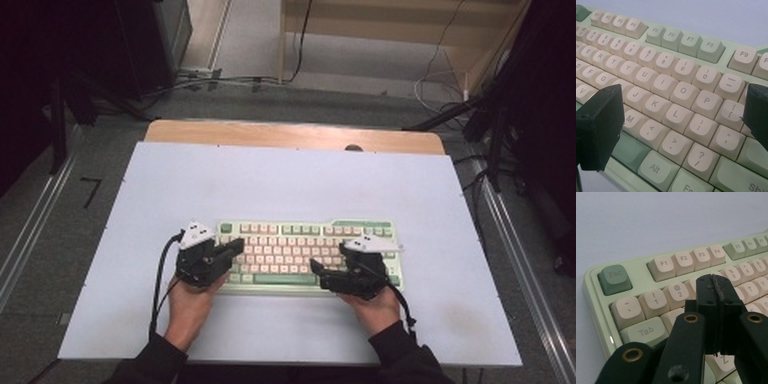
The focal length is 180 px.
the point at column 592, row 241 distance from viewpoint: 20 centimeters
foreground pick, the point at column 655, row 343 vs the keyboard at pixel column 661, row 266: the point at column 655, row 343
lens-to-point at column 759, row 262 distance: 18 centimeters
